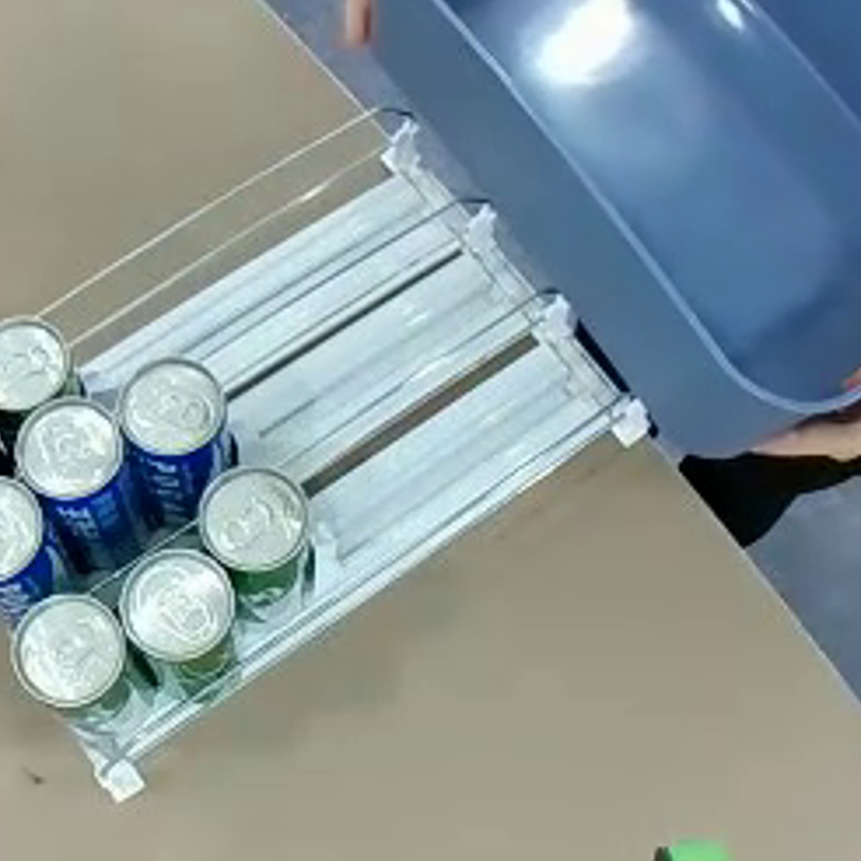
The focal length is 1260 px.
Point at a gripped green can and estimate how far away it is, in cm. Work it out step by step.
Position in the image: (253, 509)
Edges: (204, 542), (309, 542)
Span in the image = 309 - 204 = 105 px
Actual span ~ 4.8 cm
Depth = focal length * actual span / span in the image = 1260 * 4.8 / 105 = 57.6 cm
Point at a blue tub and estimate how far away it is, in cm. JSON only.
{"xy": [743, 141], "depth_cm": 54.9}
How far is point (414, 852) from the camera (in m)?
0.668
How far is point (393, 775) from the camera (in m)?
0.681
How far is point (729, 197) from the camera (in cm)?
54.2
